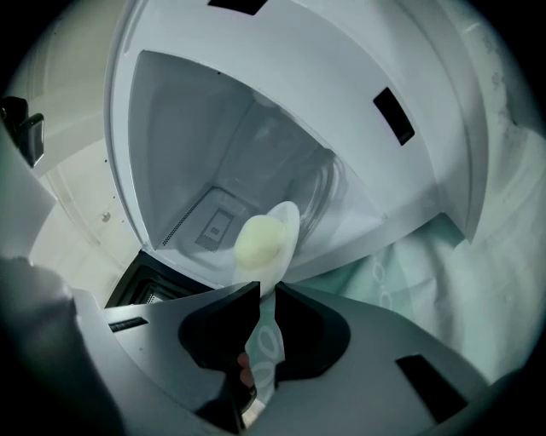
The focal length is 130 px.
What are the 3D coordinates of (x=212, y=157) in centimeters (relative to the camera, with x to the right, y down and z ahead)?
(-13.5, -14.5, 27.2)

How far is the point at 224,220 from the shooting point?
1.186 ft

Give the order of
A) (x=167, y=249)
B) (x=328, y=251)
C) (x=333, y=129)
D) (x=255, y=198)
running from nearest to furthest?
(x=333, y=129) → (x=328, y=251) → (x=167, y=249) → (x=255, y=198)

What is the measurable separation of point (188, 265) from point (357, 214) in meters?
0.282

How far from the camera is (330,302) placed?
2.58 inches

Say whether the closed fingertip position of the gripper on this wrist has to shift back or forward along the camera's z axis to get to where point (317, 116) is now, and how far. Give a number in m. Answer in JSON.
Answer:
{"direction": "back", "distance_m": 0.064}

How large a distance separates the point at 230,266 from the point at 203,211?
0.162m

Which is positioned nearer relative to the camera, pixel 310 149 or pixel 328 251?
pixel 328 251

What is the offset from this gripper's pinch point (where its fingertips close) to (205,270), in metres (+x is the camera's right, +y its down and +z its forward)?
(-0.125, 0.052, 0.130)

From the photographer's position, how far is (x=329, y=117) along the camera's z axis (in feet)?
0.137

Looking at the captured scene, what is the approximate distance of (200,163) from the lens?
0.239m

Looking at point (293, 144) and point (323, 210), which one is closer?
point (323, 210)

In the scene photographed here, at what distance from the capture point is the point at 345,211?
10.6 centimetres

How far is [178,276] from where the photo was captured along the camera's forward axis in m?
0.207

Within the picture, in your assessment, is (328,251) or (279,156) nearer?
(328,251)

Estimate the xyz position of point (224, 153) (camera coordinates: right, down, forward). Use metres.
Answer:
(-0.117, -0.169, 0.304)

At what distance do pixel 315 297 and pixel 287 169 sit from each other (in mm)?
293

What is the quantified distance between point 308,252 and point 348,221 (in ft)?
0.165

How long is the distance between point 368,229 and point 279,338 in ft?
0.573

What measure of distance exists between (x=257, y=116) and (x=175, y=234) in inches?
12.03

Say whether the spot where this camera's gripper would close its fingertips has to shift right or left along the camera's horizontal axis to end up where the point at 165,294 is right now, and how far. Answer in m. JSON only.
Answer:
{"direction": "left", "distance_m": 0.189}

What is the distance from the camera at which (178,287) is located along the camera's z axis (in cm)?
19.8

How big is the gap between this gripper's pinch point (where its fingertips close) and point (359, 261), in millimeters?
97

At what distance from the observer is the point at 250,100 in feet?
0.661

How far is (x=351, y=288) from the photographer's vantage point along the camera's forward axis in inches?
4.11

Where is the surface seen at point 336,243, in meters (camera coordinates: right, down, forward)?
(0.057, 0.022, 0.103)

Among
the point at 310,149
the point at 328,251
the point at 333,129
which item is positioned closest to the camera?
the point at 333,129
